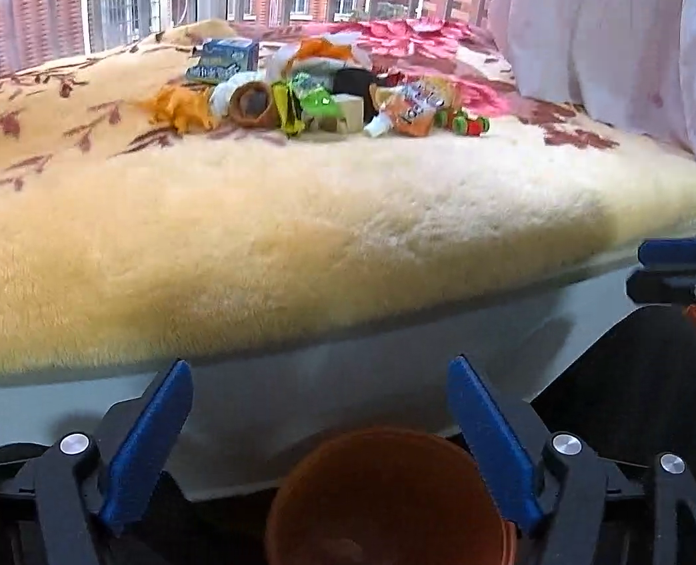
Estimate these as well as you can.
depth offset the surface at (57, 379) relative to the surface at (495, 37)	-463 mm
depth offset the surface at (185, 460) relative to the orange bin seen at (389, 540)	-98 mm
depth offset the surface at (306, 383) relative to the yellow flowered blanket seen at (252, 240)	117 mm
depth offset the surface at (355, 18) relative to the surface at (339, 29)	113 mm
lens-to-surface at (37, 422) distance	271 mm
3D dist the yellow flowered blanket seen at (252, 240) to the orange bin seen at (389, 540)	470 mm
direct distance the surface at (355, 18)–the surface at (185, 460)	978 mm
